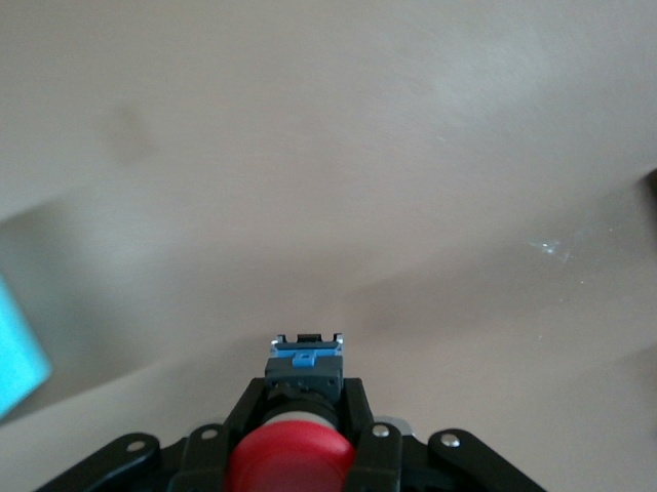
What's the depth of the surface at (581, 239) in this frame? About 222 millimeters from the camera.
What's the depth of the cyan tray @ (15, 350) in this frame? About 226 millimeters from the camera.
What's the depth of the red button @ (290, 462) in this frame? About 95 millimeters from the camera.
